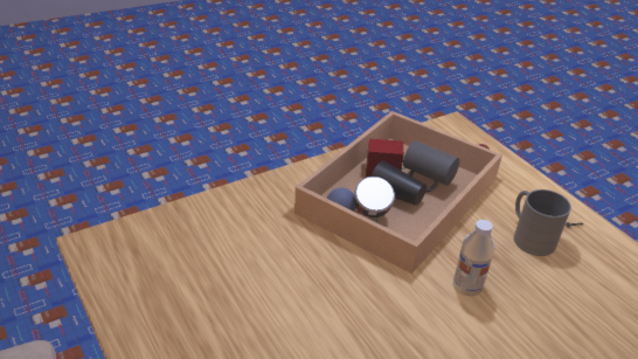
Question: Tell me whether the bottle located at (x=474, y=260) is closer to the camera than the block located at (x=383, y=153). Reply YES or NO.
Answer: YES

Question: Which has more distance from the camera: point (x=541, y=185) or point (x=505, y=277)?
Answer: My answer is point (x=541, y=185).

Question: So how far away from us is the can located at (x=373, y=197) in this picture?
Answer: The can located at (x=373, y=197) sits about 1.4 meters away.

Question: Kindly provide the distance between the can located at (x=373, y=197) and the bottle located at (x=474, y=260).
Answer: It comes to 0.3 meters.

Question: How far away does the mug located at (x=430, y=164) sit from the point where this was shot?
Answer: Estimated at 1.5 meters.

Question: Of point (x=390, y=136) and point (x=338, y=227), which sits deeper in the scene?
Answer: The more distant is point (x=390, y=136).

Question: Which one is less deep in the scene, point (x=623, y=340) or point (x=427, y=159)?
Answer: The nearer one is point (x=623, y=340).

